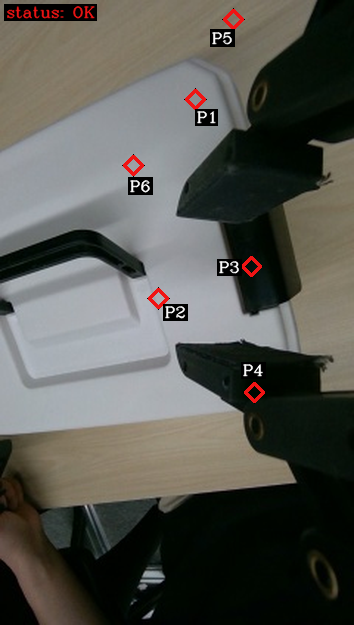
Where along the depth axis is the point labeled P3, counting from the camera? about 15.3 centimeters
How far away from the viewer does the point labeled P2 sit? about 17.0 centimeters
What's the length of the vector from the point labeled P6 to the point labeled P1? about 4.1 centimeters
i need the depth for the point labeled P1 about 14.4 centimeters
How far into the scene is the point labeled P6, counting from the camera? about 15.9 centimeters
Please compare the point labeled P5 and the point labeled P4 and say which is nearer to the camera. the point labeled P4
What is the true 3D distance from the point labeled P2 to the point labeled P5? about 25.3 centimeters
